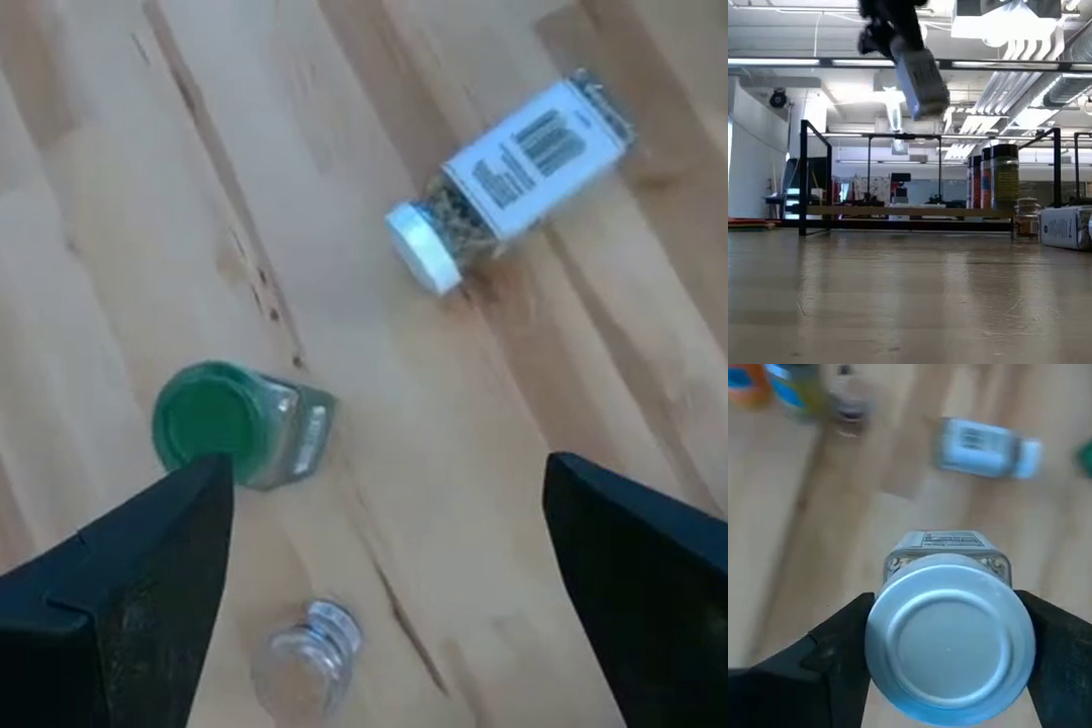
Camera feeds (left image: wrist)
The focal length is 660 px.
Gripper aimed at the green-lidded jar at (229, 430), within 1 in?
no
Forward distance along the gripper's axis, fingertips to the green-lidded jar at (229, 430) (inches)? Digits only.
4.1
